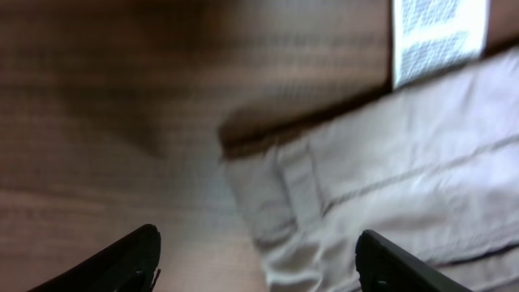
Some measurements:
The beige shorts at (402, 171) lie roughly 3.3 inches from the fingertips.
